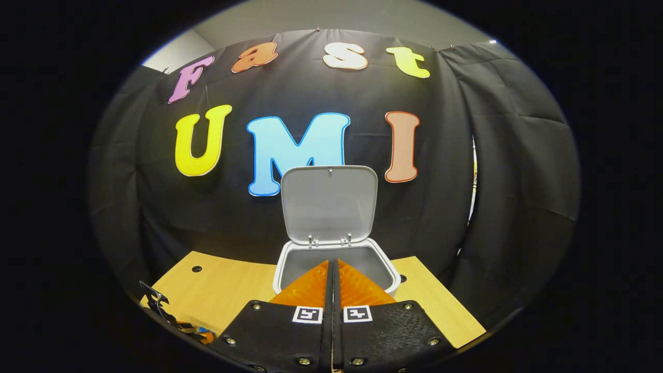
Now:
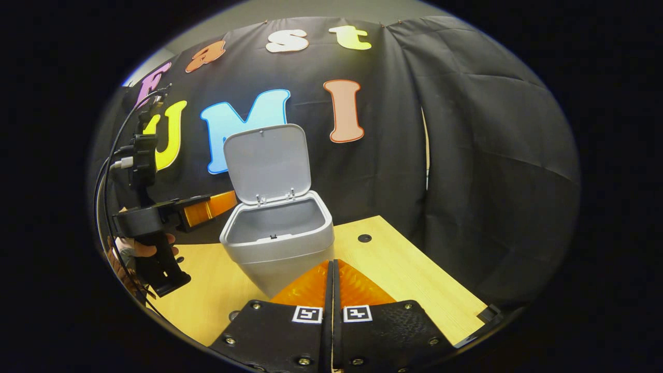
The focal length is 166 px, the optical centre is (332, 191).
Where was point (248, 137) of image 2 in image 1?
[314, 173]
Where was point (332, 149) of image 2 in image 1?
[384, 188]
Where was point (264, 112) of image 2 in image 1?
[321, 138]
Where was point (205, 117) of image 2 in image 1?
[252, 130]
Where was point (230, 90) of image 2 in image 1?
[283, 104]
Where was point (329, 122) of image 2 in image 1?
[386, 158]
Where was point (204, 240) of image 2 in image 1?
[231, 255]
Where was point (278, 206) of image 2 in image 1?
[331, 250]
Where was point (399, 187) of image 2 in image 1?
[440, 230]
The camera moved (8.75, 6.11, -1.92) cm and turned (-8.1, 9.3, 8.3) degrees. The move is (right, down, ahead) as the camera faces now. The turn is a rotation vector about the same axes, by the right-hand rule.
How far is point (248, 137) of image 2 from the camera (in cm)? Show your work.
Match in image 1: (314, 173)
Lens distortion: too large to triangulate
Estimated depth ≈ 30.5 cm
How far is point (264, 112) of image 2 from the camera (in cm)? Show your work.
Match in image 1: (321, 138)
Lens distortion: too large to triangulate
Estimated depth ≈ 47.7 cm
